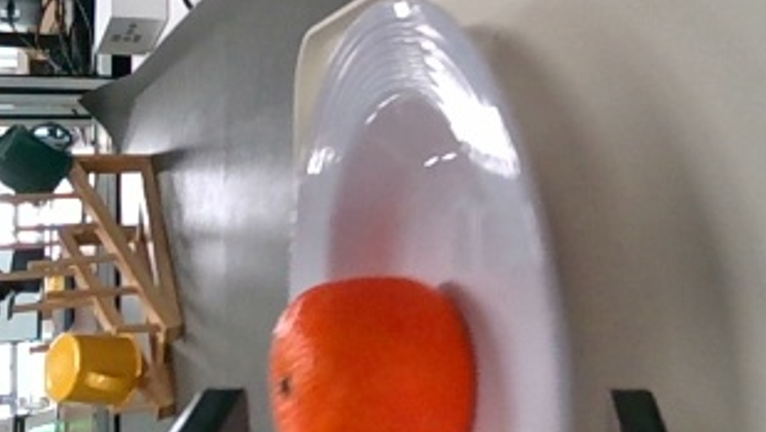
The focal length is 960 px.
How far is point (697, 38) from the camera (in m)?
0.220
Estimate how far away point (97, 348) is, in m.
0.950
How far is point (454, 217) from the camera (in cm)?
33.8
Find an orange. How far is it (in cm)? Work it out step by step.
Location: (370, 358)
Endpoints: (271, 382), (474, 382)
Size in pixels = 474 − 271 = 203 px
True size ≈ 6.5 cm
Depth = focal length × true size ÷ size in pixels = 960 × 6.5 ÷ 203 = 30.7 cm
